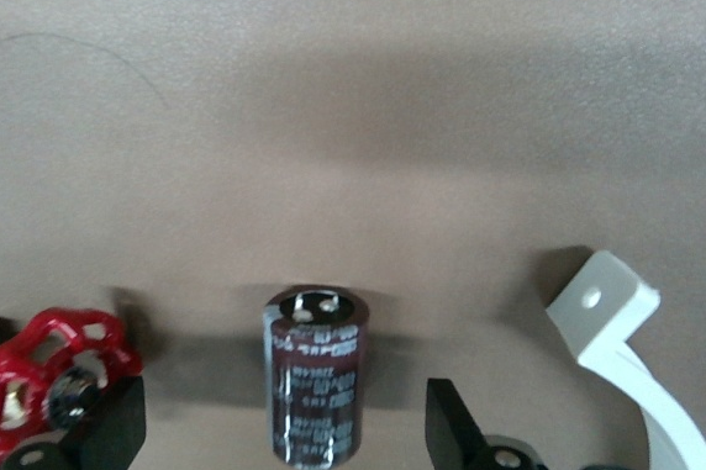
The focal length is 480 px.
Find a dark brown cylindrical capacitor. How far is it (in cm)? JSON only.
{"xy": [315, 323], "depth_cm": 12.8}
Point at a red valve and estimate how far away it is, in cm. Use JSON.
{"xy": [10, 365], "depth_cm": 12.0}
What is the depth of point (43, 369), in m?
0.124
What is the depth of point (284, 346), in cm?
12.7
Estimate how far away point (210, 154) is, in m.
0.140
